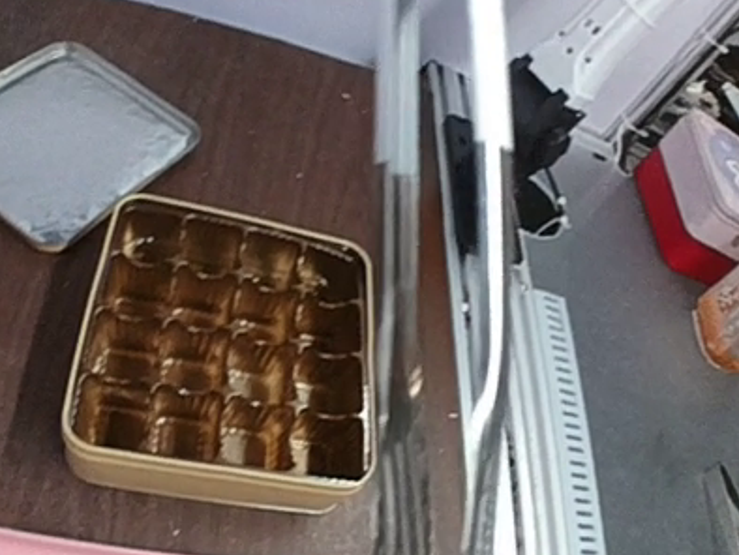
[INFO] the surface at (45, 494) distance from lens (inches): 13
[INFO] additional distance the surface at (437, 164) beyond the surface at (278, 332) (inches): 10
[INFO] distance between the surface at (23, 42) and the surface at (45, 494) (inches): 17
